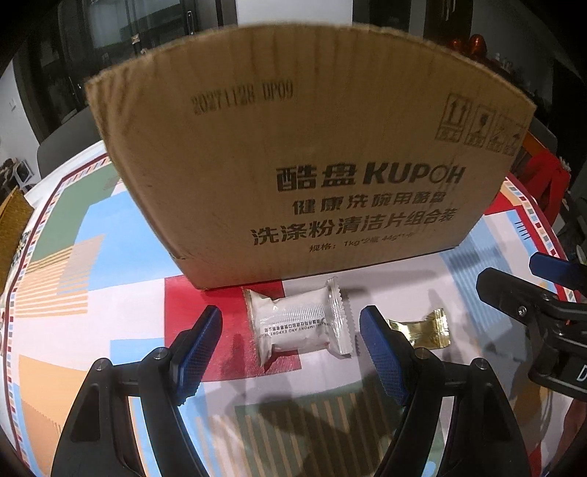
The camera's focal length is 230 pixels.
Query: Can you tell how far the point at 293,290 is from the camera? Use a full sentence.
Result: The z-distance from the camera to the point at 293,290 is 162 mm.
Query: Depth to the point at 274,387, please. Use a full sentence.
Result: From where the picture was taken, the point at 274,387 is about 124 mm away.
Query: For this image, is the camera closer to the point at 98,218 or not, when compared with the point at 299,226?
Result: No
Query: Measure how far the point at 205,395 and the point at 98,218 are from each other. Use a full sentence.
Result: The direct distance between the point at 205,395 and the point at 98,218 works out to 263 mm.
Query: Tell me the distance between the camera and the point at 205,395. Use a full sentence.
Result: The point at 205,395 lies at roughly 120 mm from the camera.
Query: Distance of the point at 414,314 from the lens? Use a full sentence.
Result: The camera is separated from the point at 414,314 by 146 mm.
